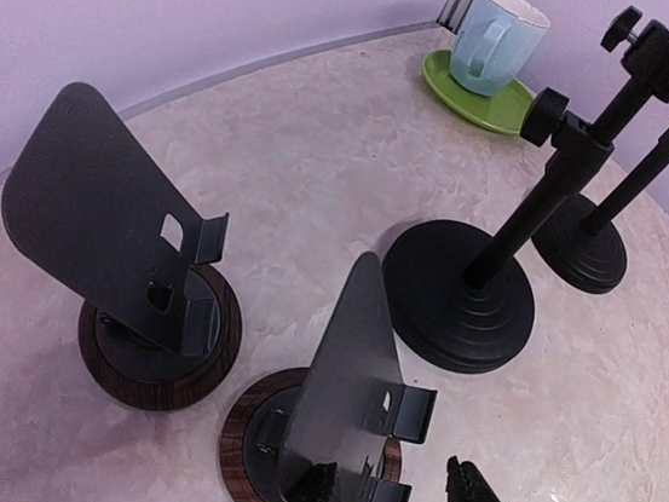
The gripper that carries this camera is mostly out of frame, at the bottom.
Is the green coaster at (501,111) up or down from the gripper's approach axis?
up
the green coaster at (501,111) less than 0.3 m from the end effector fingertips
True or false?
false
